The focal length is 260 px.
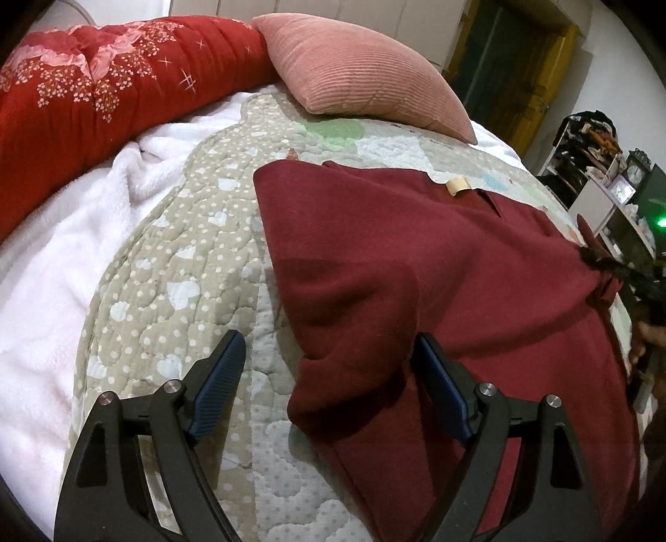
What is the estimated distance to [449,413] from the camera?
0.231ft

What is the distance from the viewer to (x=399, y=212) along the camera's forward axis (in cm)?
15.2

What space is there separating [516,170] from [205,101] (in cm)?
64.5

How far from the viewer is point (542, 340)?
137 mm

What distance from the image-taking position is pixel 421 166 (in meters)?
0.278

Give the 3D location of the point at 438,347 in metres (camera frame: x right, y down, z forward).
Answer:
(0.046, 0.031, 0.096)

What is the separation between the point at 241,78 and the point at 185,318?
0.427 metres

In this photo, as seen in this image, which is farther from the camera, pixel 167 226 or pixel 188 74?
pixel 188 74

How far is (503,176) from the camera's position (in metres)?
0.377

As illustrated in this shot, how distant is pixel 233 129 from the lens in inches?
9.34

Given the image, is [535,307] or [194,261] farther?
[535,307]

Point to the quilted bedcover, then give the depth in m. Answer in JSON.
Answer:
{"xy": [175, 259], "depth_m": 0.125}

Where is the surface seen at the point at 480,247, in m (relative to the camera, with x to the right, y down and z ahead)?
(0.117, -0.019, 0.173)

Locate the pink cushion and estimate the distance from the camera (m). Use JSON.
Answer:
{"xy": [358, 71], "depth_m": 0.254}

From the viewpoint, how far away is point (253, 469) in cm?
7.6

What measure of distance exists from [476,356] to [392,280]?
0.074 m

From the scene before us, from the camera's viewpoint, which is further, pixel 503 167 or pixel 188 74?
pixel 503 167

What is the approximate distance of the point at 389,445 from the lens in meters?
0.085

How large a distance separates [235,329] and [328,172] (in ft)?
0.336
